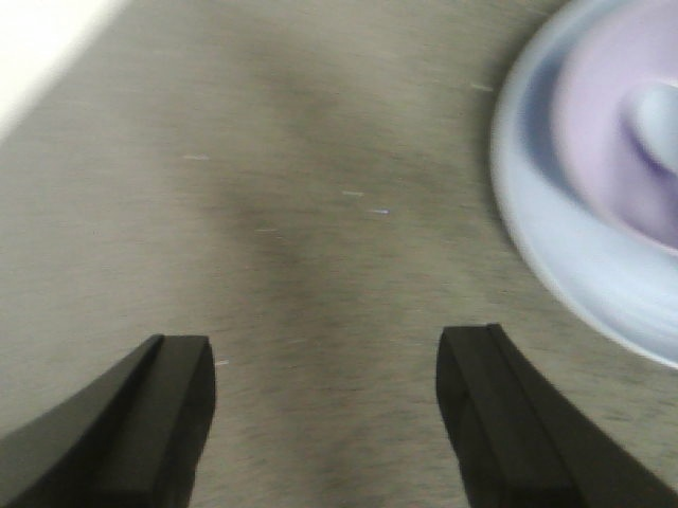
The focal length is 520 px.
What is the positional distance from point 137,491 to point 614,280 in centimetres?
28.8

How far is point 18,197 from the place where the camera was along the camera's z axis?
1.502 ft

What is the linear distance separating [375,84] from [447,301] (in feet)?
0.527

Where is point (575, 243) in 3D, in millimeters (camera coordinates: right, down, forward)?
(141, 6, 299)

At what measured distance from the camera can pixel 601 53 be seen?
286 mm

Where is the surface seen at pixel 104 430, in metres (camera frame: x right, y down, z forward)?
(-0.032, 0.029, 0.077)

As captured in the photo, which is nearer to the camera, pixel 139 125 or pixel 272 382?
pixel 272 382

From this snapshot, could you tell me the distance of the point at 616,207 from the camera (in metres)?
0.294

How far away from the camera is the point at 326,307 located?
0.351 metres

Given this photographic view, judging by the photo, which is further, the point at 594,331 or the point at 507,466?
the point at 594,331

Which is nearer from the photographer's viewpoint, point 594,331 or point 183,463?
point 183,463

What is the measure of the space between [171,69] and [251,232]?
0.530 ft

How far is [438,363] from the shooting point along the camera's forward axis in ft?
0.362

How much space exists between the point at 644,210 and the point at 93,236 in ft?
1.271

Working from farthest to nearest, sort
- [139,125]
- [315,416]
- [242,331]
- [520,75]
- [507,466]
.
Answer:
[139,125] → [242,331] → [315,416] → [520,75] → [507,466]

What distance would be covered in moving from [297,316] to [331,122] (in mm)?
141

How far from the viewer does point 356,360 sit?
0.339 m

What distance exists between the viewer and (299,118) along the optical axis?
38.7 cm

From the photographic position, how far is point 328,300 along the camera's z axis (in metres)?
0.352

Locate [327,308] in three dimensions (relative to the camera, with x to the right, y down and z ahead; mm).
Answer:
(0, 51, 351)

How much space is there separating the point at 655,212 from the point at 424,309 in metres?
0.139

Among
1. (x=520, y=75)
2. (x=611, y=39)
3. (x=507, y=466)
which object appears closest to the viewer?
(x=507, y=466)

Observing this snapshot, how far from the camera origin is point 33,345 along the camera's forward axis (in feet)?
1.389
